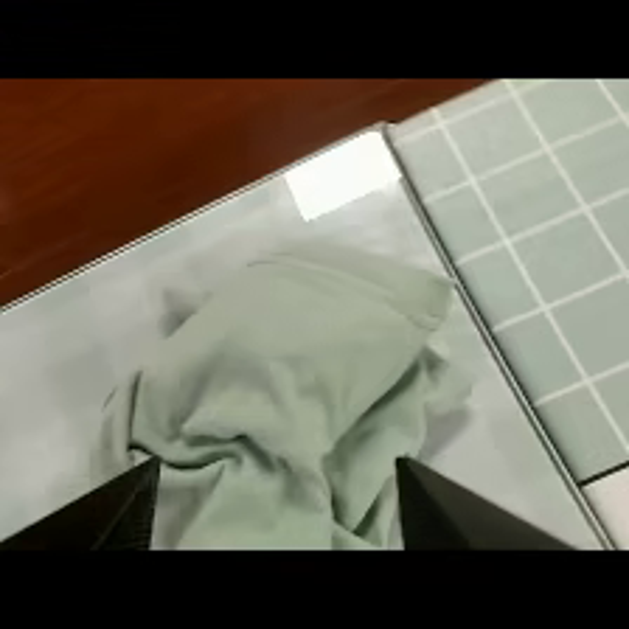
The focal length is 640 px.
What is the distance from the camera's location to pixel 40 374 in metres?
0.454

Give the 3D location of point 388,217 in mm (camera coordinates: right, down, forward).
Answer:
(81, -93, 449)

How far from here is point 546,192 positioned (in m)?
0.435

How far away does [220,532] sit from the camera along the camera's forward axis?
1.289ft

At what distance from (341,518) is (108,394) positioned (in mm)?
177

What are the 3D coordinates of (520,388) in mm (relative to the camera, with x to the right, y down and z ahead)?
(152, 24, 395)

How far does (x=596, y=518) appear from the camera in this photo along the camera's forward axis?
363mm

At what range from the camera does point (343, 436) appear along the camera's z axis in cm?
40.1

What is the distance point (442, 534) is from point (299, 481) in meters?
0.237

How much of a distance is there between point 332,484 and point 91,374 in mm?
183

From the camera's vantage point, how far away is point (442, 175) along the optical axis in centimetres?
45.3

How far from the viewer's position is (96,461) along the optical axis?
425 mm

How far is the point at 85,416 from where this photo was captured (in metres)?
0.435

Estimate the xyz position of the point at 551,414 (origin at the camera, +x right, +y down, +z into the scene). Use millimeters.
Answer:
(166, 38, 384)

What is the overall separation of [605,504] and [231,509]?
21.5 centimetres

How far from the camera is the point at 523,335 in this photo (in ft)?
1.324

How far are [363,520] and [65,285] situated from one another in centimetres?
27.3

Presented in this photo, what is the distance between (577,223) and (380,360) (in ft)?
0.527
